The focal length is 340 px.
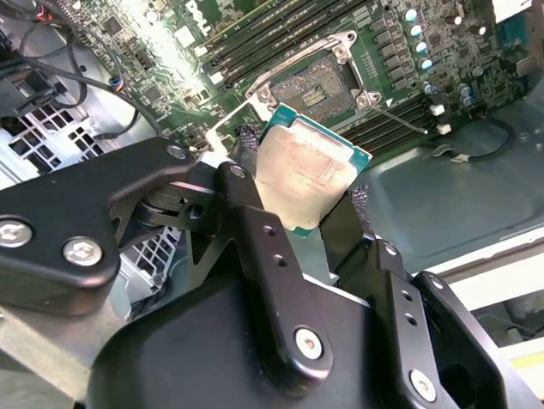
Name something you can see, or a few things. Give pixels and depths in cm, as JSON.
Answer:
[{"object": "cpu", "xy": [313, 183], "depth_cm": 14.6}]

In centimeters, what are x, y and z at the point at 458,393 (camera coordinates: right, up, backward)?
(4.9, -4.9, -8.8)

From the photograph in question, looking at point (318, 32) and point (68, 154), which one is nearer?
point (318, 32)

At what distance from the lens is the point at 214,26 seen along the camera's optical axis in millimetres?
267

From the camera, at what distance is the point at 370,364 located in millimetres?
74

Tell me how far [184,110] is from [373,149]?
178 mm

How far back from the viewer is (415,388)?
2.57 inches

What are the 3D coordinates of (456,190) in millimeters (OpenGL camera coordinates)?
(141, 11, -259)

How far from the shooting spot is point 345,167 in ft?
0.463

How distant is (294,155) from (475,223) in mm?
156

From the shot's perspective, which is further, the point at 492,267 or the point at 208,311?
the point at 492,267

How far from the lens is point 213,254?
95 millimetres

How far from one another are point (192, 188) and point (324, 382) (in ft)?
0.207

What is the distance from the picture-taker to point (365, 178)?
1.080 ft

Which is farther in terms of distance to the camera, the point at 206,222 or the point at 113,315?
the point at 206,222

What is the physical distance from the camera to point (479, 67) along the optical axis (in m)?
0.279

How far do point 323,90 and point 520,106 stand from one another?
165mm

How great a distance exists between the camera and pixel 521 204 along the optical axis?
219 millimetres
